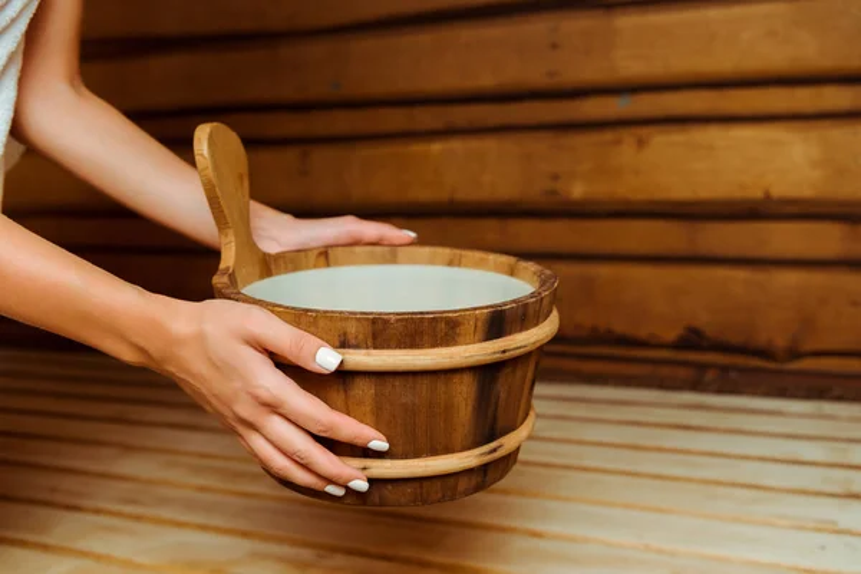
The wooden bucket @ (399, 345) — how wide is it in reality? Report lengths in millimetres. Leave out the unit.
182
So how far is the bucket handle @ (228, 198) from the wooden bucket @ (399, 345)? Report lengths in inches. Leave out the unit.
8.6
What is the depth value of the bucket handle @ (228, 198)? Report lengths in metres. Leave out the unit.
0.852
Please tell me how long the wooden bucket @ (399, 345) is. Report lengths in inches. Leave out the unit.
10.2
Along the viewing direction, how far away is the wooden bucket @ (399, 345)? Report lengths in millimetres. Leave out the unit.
698
